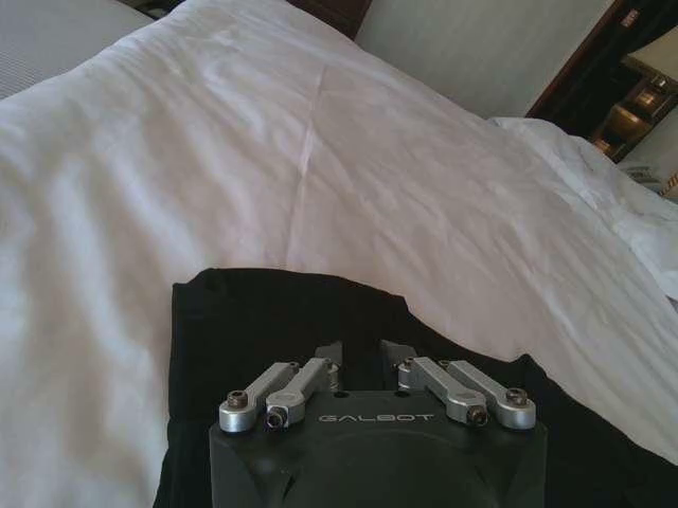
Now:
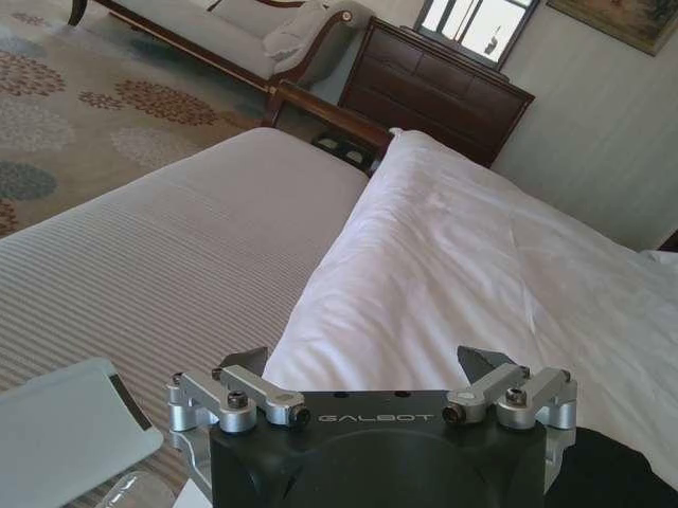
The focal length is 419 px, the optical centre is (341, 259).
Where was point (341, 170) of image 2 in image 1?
[129, 20]
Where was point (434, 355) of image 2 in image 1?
[112, 199]
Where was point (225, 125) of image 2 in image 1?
out of view
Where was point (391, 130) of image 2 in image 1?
out of view
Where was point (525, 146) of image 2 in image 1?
[390, 20]
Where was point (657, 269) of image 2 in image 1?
[495, 131]
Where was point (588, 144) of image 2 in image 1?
[451, 17]
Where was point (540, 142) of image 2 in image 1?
[405, 15]
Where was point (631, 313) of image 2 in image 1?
[449, 162]
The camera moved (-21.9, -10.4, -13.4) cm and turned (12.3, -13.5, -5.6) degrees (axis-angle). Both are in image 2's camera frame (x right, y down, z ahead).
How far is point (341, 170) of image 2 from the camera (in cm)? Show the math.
In image 1: (129, 20)
Lens distortion: small
Without the rotation = (129, 20) rotated by (-12.3, 13.5, 5.6) degrees = (270, 129)
Parallax in x = 270 − 341 = -71 px
Pixels from centre = 270 − 341 = -71 px
Depth = (focal length × move right − pixels from centre × move ahead) / parallax = (419 × (-21.9) − (-71) × (-13.4)) / (-71) = (-9176.1 − 951.4) / (-71) = -10127.5 / (-71) = 142.6 cm
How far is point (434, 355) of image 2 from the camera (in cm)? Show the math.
In image 1: (112, 199)
Lens distortion: small
Without the rotation = (112, 199) rotated by (-12.3, 13.5, 5.6) degrees = (231, 276)
Parallax in x = 231 − 434 = -203 px
Pixels from centre = 231 − 341 = -110 px
Depth = (focal length × move right − pixels from centre × move ahead) / parallax = (419 × (-21.9) − (-110) × (-13.4)) / (-203) = (-9176.1 − 1474) / (-203) = -10650.1 / (-203) = 52.5 cm
